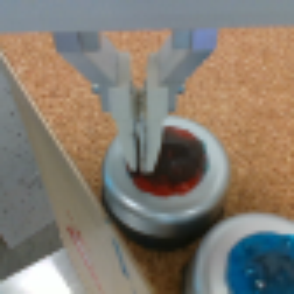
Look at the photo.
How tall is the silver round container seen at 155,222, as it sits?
39mm
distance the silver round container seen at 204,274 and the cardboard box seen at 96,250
171mm
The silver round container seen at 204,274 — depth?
154mm
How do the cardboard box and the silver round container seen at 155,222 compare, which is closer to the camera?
the silver round container
